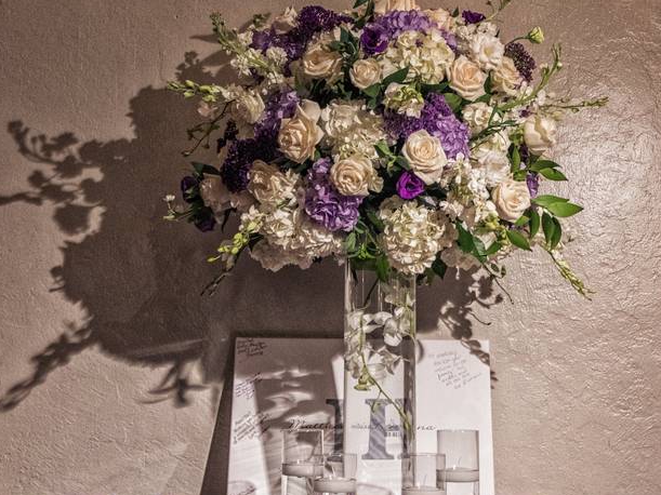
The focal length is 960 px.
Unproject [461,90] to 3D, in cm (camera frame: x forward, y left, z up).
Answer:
(146, -20, 24)

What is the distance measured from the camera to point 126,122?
6.58ft

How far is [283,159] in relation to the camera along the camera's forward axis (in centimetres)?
152

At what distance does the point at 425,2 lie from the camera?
2.00 metres

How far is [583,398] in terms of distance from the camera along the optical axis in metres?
1.90

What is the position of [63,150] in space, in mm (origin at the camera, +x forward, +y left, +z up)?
(2003, 547, 199)

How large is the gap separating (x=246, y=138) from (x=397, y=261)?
333mm

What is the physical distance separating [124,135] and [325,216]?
719 mm

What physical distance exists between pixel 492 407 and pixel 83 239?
90cm

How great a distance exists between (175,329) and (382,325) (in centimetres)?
56

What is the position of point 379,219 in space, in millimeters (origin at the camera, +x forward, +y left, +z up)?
(1487, -76, 43)

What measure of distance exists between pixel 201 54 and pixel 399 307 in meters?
0.77

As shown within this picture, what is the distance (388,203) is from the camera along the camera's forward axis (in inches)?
58.3

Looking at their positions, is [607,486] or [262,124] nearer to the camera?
[262,124]

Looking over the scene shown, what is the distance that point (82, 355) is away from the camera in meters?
1.95

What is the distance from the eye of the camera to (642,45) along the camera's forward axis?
77.7 inches

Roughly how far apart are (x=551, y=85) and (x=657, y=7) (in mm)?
287

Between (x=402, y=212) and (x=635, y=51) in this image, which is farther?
(x=635, y=51)

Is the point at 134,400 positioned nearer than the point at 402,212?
No

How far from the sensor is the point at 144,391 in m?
1.94

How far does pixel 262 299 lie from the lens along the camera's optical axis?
76.5 inches
